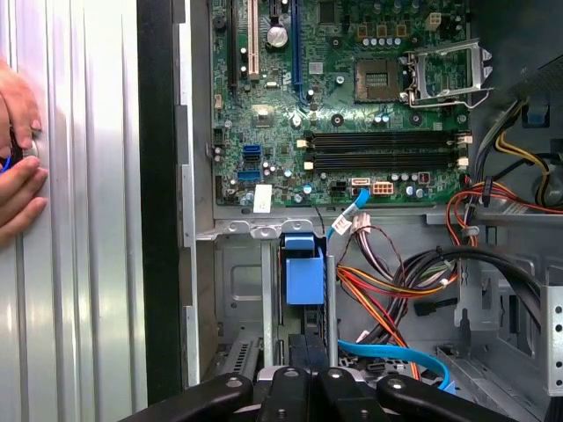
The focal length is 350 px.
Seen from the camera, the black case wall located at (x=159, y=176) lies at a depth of 0.18m.
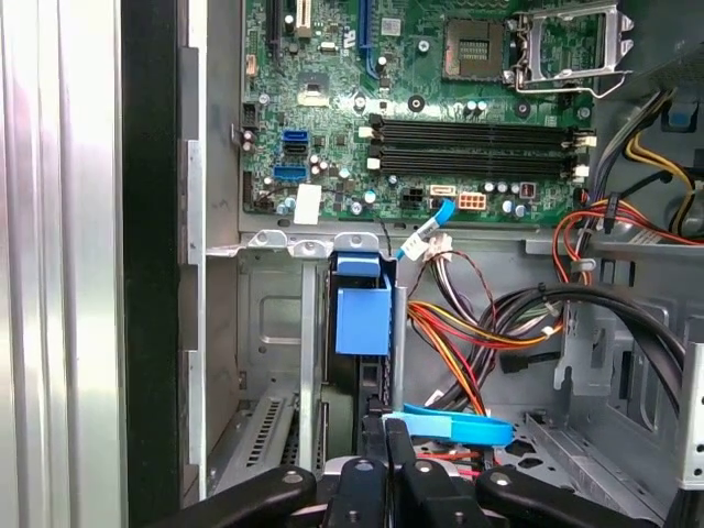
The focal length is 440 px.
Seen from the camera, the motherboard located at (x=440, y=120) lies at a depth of 0.31m.
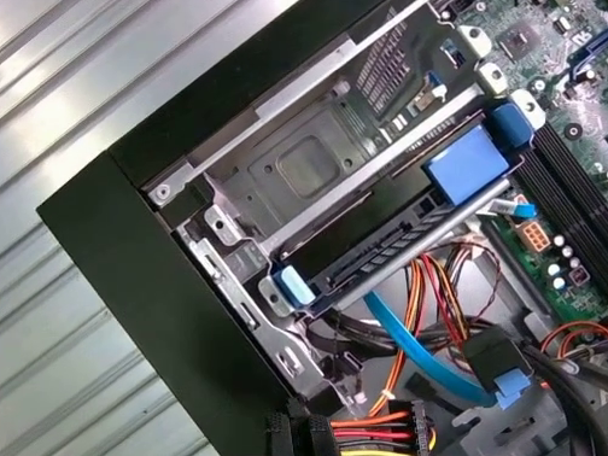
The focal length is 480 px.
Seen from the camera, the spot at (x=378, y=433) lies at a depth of 0.17m.
